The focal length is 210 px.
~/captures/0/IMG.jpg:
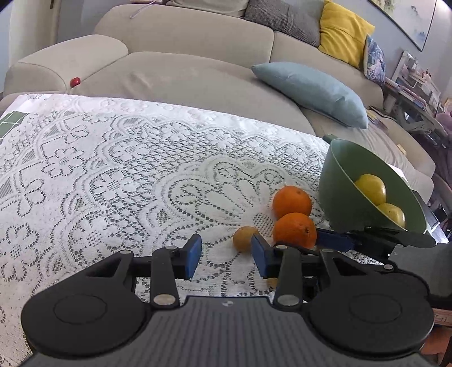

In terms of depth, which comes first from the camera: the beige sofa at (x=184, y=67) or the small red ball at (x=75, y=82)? The small red ball.
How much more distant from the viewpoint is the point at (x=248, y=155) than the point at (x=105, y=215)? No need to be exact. 144 millimeters.
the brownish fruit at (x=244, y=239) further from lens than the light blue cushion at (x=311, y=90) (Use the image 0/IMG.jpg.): No.
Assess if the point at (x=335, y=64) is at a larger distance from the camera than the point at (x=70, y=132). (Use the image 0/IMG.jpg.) Yes.
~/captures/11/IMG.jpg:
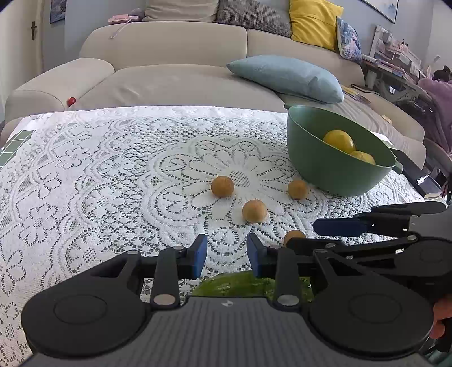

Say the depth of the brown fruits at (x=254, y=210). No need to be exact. 221 millimeters.
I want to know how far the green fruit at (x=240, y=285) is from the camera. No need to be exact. 134 millimeters.
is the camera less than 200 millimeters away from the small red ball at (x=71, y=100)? No.
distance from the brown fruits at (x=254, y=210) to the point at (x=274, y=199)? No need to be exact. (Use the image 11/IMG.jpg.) 60 millimeters.
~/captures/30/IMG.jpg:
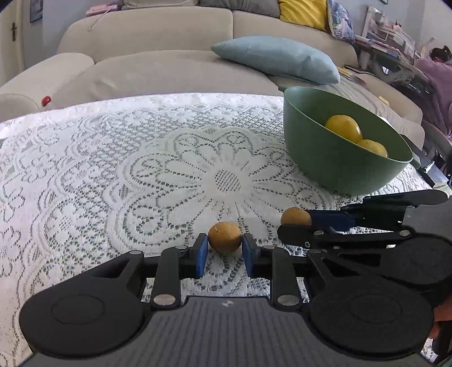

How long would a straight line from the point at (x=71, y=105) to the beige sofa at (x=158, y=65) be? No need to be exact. 303 millimeters.
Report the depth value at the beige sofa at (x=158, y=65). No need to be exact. 556 millimeters.
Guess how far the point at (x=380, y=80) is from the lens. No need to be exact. 988 millimeters.
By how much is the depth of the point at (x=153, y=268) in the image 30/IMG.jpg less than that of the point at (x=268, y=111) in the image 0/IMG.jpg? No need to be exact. 430 millimeters.
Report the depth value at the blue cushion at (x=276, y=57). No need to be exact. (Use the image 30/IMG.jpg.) 587 millimeters.
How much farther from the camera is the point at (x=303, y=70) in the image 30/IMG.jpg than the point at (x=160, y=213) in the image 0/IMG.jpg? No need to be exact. 384 millimeters.
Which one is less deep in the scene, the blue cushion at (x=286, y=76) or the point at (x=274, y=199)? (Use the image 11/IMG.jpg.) The point at (x=274, y=199).
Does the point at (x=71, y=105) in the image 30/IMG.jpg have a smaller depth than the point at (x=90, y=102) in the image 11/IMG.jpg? Yes.
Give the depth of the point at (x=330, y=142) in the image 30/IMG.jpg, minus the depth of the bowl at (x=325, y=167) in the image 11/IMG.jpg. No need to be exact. -67 millimeters.
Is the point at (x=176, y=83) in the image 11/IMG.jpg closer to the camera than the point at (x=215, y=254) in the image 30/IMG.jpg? No.
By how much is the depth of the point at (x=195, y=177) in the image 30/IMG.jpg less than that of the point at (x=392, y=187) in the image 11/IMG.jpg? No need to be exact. 115 millimeters.
